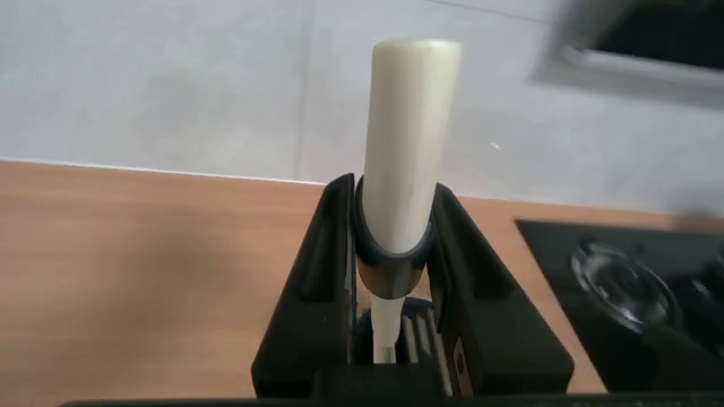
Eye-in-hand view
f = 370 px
### Is the spot at pixel <197, 144> less than 30 cm out from the lens? Reply YES or NO.
NO

### Is the spot at pixel <44, 243> less than 70 cm out from the lens? Reply YES or NO.
YES

### Is the spot at pixel <248, 31> less than 20 cm out from the lens? Reply YES or NO.
NO

### Is the spot at pixel <626, 166> less than 40 cm out from the lens? Reply YES or NO.
NO

### Is the spot at pixel <60, 218> less than 30 cm out from the lens? Reply YES or NO.
NO

